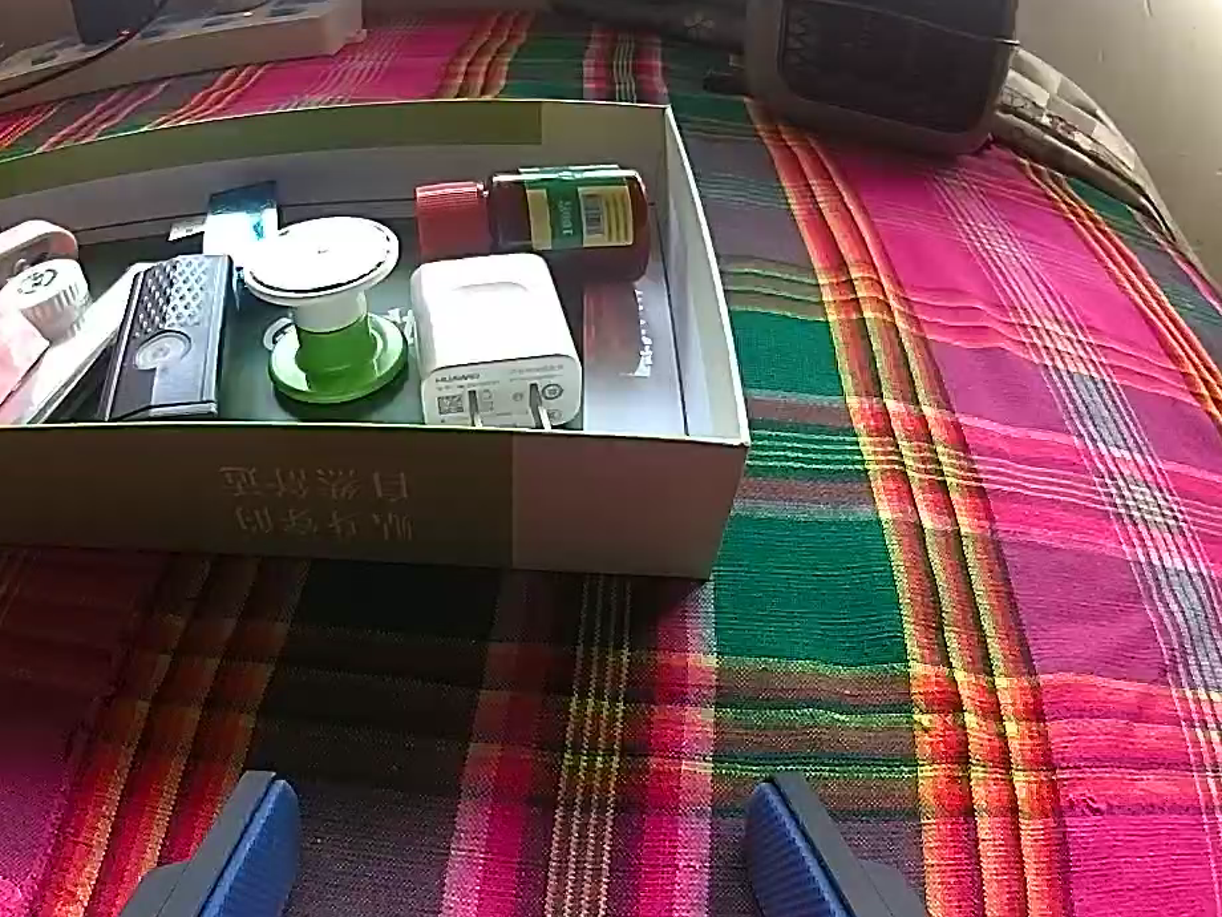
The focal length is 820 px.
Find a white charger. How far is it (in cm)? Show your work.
Position in the image: (496, 342)
Edge pixels: (414, 346), (572, 339)
Apparent span = sqrt((572 - 414)^2 + (346 - 339)^2) = 158 px
Physical span: about 3.2 cm
Depth = focal length * physical span / apparent span = 820 * 3.2 / 158 = 16.6 cm
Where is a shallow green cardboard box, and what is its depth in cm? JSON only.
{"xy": [257, 501], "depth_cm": 13.8}
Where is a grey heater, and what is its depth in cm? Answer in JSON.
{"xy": [887, 3], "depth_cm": 24.0}
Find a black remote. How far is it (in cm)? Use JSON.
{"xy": [170, 342], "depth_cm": 15.8}
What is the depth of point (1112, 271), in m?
0.24
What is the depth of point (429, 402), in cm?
16.1
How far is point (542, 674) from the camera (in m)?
0.14
